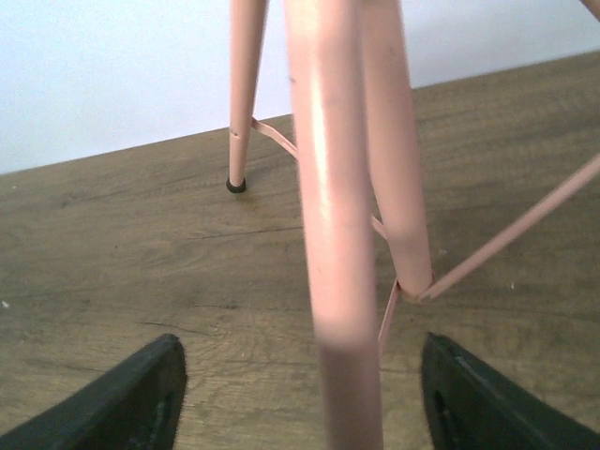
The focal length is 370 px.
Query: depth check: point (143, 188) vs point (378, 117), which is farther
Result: Point (143, 188) is the more distant one.
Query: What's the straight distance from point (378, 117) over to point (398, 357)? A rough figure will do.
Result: Around 181 millimetres, point to point.
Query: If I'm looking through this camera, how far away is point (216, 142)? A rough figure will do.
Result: I'd estimate 455 millimetres.
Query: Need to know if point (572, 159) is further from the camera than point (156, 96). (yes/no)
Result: No
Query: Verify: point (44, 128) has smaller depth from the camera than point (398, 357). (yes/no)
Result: No
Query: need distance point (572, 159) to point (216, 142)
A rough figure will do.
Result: ~363 millimetres
